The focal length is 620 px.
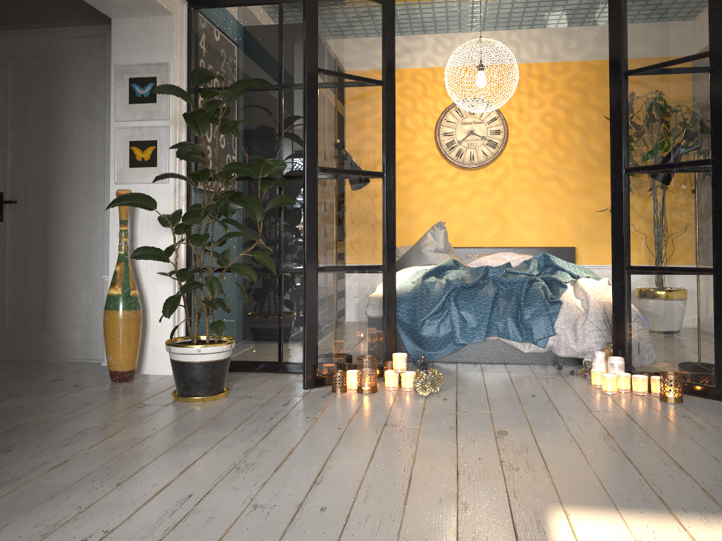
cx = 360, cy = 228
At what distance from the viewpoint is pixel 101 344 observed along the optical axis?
4.27 m

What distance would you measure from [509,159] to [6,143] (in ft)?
14.5

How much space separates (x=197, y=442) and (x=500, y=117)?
186 inches

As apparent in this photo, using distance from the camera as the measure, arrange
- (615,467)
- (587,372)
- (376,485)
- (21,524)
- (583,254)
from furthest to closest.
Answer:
(583,254) → (587,372) → (615,467) → (376,485) → (21,524)

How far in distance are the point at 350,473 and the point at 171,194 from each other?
229 centimetres

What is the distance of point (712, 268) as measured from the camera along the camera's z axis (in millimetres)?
3153

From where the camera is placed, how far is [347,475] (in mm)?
2141

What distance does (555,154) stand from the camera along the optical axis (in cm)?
623

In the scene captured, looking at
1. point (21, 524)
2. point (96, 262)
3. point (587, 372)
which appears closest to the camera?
point (21, 524)

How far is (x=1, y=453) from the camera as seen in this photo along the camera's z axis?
238 centimetres

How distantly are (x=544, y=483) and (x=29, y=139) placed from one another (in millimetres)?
4052

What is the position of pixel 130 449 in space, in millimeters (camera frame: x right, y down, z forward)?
(-899, 862, 2428)

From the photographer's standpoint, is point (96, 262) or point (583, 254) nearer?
point (96, 262)

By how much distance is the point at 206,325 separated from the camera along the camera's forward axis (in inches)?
129

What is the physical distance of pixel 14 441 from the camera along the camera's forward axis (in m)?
2.52

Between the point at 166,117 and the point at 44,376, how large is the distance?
174cm

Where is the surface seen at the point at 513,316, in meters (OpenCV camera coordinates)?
(0.99, 0.58, 4.06)

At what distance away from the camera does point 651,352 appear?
3.41 m

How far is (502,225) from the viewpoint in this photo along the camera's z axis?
629 cm

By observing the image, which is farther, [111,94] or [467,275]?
[467,275]

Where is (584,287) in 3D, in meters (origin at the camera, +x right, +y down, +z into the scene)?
(1.50, 0.40, 4.19)

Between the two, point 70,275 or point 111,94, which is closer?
point 111,94

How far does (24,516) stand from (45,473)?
1.22 feet
